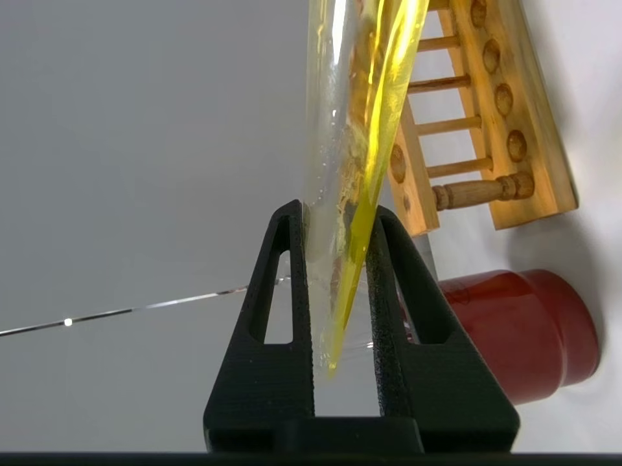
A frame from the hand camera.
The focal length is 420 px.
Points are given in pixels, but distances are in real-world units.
Please give distance of the spot at column 495, row 42 from the spot at column 466, row 101. No need to be exact. Answer in a sentence. Answer: The straight-line distance between the spot at column 495, row 42 and the spot at column 466, row 101 is 5 centimeters.
what is distance of the spot at column 32, row 444 to the camera
No need to be exact. Answer in a sentence. Answer: The spot at column 32, row 444 has a depth from the camera of 39 centimeters.
Report the depth value at the spot at column 258, row 411. No need to be exact. Answer in a sentence. Answer: By my estimate, the spot at column 258, row 411 is 7 centimeters from the camera.
If I'm looking through this camera, how far away is the spot at column 108, row 32? No need to be exact. Answer in a sentence. Answer: By my estimate, the spot at column 108, row 32 is 44 centimeters from the camera.
what depth is the spot at column 466, row 101 at
No need to be exact. Answer in a sentence. Answer: The camera is separated from the spot at column 466, row 101 by 29 centimeters.
